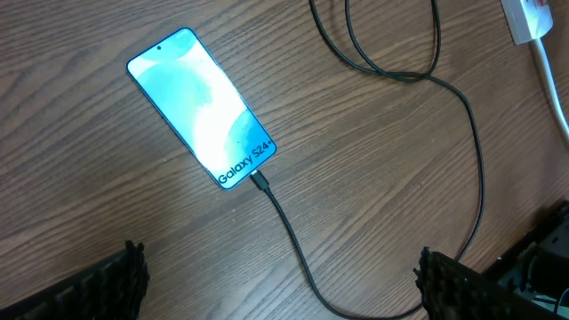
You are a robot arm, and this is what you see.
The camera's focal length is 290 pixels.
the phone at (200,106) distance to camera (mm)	290
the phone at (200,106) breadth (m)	0.075
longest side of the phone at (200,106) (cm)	15.6
